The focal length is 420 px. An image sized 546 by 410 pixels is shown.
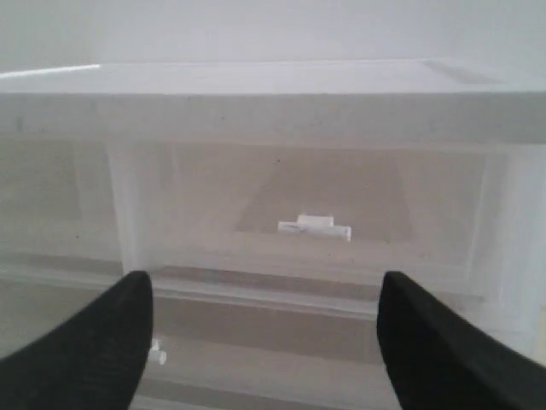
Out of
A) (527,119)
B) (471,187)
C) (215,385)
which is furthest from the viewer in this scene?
(215,385)

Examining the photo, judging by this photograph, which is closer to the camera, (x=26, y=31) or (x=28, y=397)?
(x=28, y=397)

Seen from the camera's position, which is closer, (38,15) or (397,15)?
(397,15)

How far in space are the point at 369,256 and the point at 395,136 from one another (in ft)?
0.216

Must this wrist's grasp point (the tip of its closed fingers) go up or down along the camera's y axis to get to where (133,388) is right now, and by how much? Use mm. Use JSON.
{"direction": "down", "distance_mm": 18}

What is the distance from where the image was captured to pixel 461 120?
14.9 cm

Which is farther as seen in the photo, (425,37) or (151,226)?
(425,37)

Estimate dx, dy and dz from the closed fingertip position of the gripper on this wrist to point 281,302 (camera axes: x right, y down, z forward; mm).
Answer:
(6, 26, 90)

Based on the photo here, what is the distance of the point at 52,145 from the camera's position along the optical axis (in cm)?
19.3

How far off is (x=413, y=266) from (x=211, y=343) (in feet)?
0.362

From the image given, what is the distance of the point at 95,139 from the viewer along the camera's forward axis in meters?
0.186

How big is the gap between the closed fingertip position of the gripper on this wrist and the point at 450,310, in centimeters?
4.8

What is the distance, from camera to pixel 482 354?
0.077 meters

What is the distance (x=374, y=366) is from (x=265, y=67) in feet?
0.840

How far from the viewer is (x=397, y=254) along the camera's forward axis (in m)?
0.195

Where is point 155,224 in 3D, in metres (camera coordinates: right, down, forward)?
(-0.056, 0.018, 0.204)

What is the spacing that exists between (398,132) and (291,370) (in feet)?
0.454

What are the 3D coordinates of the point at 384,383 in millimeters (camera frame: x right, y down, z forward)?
(58, 101, 219)

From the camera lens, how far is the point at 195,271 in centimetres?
21.2

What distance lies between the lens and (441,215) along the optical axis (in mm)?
186

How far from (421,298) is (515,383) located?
1.29 inches

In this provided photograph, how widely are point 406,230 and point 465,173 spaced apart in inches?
1.42

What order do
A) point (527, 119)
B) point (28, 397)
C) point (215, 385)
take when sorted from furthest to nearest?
point (215, 385) → point (527, 119) → point (28, 397)

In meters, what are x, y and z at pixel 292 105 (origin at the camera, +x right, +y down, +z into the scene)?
(0.008, -0.031, 0.160)

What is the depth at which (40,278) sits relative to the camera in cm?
22.7

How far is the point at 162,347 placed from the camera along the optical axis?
0.225 m

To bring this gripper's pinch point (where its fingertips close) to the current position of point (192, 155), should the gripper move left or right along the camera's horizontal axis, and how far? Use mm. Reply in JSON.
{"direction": "left", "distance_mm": 35}
